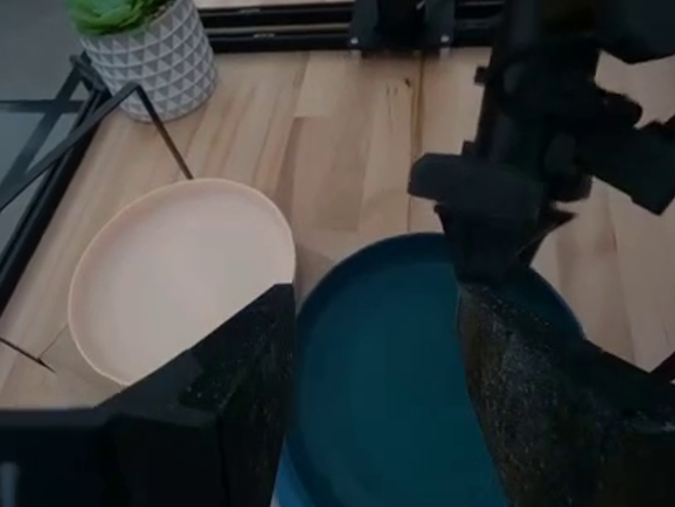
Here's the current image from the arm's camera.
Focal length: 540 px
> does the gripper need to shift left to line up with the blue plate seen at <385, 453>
No
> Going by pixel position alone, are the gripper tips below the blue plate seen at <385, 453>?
No.
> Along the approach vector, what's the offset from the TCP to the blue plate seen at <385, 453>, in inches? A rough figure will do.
The blue plate seen at <385, 453> is 7 inches ahead.
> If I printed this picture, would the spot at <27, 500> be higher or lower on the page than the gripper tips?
In the picture, the spot at <27, 500> appears lower than the gripper tips.
